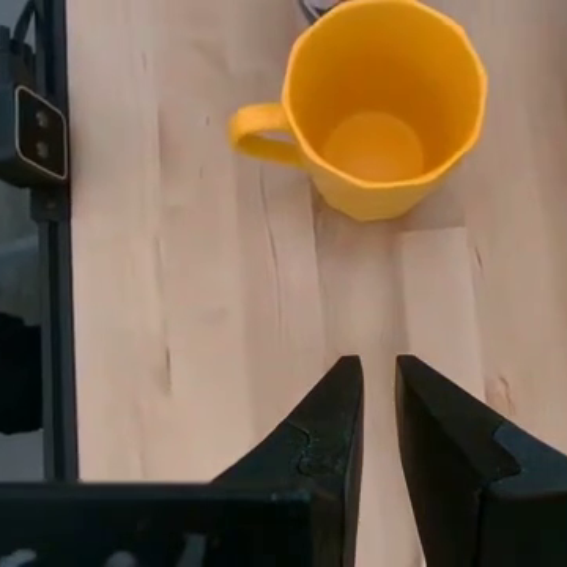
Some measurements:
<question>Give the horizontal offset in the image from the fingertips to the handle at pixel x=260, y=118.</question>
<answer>left 4.5cm</answer>
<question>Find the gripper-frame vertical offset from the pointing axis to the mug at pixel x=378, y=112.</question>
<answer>up 4.7cm</answer>
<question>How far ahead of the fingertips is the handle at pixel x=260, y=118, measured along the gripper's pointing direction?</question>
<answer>15.3cm</answer>
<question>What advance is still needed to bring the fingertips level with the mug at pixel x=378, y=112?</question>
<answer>23.4cm</answer>
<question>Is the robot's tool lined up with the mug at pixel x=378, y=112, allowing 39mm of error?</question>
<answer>no</answer>
